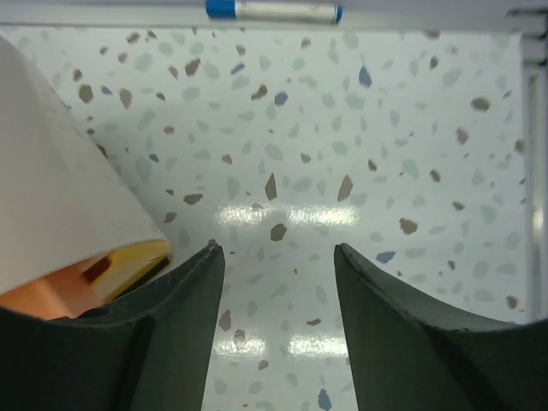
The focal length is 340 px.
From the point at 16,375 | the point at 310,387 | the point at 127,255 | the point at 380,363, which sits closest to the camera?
the point at 16,375

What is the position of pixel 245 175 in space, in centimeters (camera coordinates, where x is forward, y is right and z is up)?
(33.9, -3.6, 3.5)

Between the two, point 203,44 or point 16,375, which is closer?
point 16,375

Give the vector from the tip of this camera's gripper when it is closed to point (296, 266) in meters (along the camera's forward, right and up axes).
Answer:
(0.188, 0.017, -0.038)

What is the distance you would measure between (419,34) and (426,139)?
111 mm

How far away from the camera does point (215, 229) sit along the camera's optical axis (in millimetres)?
336

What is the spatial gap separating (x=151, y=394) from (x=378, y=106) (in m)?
0.34

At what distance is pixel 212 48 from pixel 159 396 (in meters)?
0.34

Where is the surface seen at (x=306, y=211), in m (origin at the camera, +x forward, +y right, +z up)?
(0.339, 0.026, -0.001)

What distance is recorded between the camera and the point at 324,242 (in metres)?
0.34

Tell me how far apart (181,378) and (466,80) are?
0.38 meters

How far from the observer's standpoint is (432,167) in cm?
34.4

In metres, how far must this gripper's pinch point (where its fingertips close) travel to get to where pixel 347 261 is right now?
0.04

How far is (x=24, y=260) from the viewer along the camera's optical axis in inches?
4.91

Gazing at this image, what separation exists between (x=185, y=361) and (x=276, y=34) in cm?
33.7

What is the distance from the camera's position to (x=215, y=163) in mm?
339

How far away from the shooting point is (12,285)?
0.12m

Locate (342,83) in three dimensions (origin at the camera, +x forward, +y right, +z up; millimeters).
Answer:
(344, 64, 131)

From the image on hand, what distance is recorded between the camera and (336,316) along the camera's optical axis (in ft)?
1.10

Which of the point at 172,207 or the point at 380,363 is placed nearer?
the point at 380,363

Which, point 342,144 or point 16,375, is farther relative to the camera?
point 342,144

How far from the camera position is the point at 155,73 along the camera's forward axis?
341 millimetres

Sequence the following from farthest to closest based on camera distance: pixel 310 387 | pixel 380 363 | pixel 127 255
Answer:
pixel 310 387 → pixel 127 255 → pixel 380 363

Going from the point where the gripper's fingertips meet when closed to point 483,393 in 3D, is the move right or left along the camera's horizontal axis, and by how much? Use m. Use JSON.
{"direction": "right", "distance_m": 0.030}

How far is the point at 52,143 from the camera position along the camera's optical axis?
16.1 centimetres

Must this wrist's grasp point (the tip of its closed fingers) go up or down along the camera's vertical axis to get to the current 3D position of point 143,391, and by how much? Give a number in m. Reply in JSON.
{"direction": "down", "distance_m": 0.020}

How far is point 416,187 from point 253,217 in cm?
16.9
